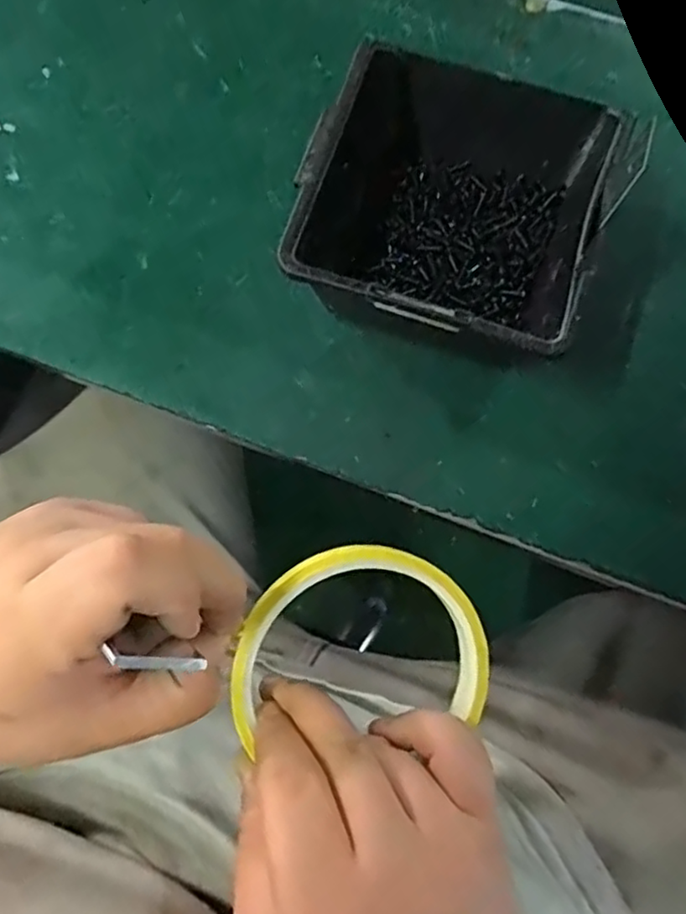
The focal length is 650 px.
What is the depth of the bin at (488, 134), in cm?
29.0
